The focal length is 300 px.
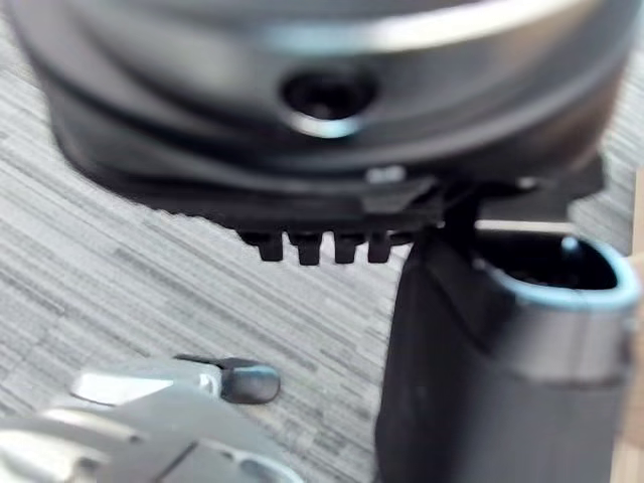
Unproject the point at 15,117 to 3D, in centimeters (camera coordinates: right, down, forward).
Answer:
(-64.2, -29.2, 57.1)

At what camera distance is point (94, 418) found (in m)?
0.10

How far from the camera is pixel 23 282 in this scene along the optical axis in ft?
1.63

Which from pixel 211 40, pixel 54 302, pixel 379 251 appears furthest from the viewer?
pixel 54 302

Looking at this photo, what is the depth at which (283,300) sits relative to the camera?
57.8cm

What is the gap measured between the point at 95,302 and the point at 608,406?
2.146 feet

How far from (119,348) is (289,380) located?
0.29m

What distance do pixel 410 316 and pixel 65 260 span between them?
67.2 cm

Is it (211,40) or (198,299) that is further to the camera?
(198,299)

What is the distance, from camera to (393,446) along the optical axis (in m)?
0.07

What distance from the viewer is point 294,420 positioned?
0.52 m

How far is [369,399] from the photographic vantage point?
557 millimetres

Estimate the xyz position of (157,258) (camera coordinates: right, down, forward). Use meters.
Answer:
(-0.333, -0.008, 0.552)

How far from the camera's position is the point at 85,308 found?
50.4 centimetres

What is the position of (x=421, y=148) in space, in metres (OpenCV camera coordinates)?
(0.012, -0.017, 0.044)

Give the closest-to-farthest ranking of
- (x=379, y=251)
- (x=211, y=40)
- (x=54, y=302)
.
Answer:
(x=211, y=40), (x=379, y=251), (x=54, y=302)

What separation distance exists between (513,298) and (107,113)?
63 mm

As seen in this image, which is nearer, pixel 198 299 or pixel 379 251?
pixel 379 251

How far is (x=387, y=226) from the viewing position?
5.8cm

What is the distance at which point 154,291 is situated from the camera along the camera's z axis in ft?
1.75

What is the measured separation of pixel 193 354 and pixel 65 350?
7.76 inches

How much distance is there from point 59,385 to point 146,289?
188mm

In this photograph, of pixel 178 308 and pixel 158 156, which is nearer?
pixel 158 156
